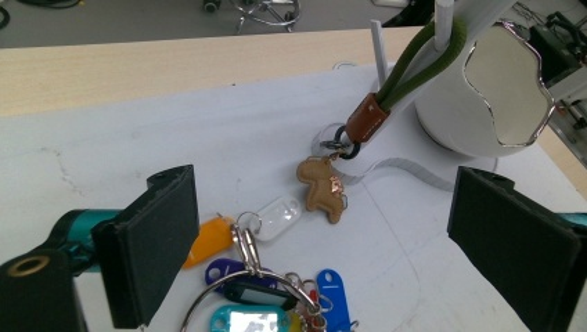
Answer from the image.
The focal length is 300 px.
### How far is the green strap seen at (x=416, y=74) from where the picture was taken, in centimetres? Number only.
17.9

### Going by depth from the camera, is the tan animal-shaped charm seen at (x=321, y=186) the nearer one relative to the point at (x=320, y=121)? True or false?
true

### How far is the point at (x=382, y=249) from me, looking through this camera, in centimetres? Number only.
24.8

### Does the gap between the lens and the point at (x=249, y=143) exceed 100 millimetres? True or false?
true

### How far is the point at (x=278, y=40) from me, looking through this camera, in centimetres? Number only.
35.7

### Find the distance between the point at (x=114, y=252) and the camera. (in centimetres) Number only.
6.2

